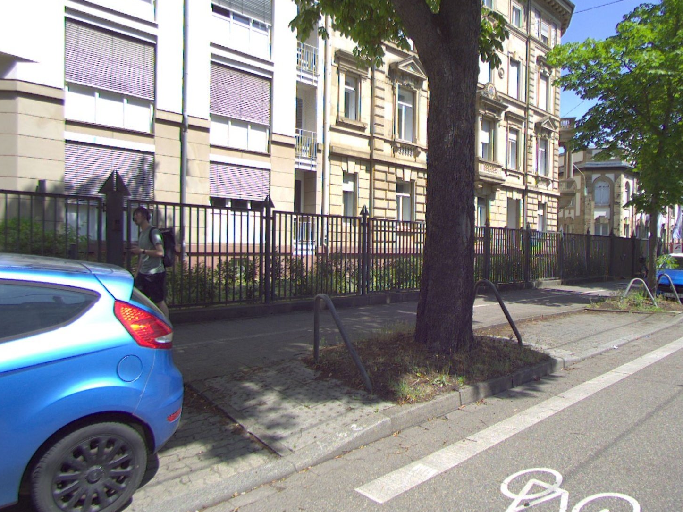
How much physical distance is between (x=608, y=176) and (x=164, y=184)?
36.0m

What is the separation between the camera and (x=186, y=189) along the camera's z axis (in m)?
14.1

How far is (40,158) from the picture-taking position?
11.7m

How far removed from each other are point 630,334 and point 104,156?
1291 cm

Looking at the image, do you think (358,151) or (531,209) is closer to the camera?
(358,151)

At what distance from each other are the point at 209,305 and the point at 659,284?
12.3 metres

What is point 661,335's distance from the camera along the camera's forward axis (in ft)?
27.4

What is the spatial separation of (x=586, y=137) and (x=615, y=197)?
1173 inches

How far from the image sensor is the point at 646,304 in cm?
1113

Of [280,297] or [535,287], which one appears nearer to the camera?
[280,297]

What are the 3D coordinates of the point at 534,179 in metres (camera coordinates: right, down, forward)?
(11.48, -4.41, 27.23)

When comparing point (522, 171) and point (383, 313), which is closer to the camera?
point (383, 313)

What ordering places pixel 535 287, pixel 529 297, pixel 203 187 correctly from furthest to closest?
pixel 535 287 → pixel 203 187 → pixel 529 297

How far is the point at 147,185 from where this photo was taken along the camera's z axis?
13.4 meters

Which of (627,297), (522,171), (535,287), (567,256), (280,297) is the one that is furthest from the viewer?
(522,171)

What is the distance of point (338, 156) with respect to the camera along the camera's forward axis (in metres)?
17.7

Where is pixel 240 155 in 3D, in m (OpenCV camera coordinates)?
(-3.21, -3.10, 15.08)

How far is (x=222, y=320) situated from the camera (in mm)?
8181

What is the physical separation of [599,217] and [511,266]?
27.3 metres

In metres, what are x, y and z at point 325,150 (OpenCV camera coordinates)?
(-0.58, -3.73, 17.19)

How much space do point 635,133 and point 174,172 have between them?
13.6 meters

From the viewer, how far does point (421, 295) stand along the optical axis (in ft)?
19.9

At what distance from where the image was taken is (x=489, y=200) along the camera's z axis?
24563 millimetres
